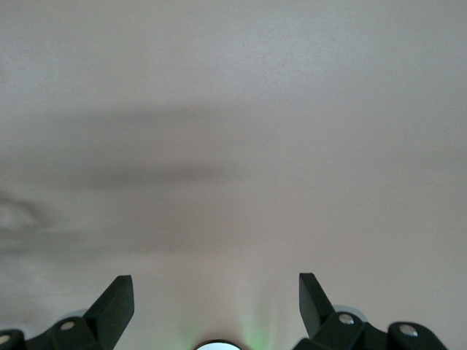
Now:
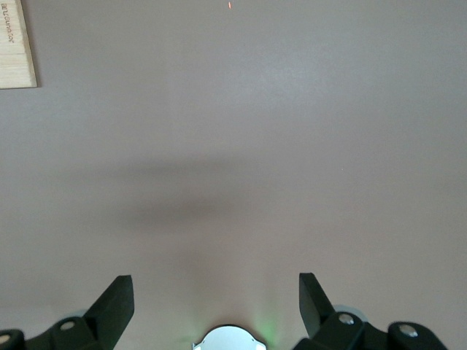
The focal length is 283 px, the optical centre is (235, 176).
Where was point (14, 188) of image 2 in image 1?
out of view
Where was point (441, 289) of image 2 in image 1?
[435, 304]
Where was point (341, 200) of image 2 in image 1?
[341, 218]
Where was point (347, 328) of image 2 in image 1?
on the gripper
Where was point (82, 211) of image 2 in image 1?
[54, 229]
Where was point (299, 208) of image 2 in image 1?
[296, 226]
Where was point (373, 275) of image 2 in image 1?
[368, 292]
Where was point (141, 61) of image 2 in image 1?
[114, 60]
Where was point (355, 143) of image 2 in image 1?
[361, 158]
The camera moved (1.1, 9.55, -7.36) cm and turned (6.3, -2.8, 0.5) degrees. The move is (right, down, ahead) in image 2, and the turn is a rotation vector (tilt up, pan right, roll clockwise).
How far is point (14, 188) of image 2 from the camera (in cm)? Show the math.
In image 1: out of view, so can't triangulate
Estimated depth ~ 65.4 cm
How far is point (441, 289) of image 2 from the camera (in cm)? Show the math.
In image 1: (435, 304)
Lens distortion: small
With the camera's turn undone = (435, 304) rotated by (-6.3, 2.8, -0.5) degrees = (471, 348)
Parallax in y = 348 - 289 = 59 px
Pixels from centre = 348 - 176 = 172 px
Depth = (focal length * move down - pixels from centre * move ahead) / parallax = (283 * 9.55 - 172 * (-7.36)) / 59 = (2702.65 - (-1265.92)) / 59 = 3968.57 / 59 = 67.3 cm
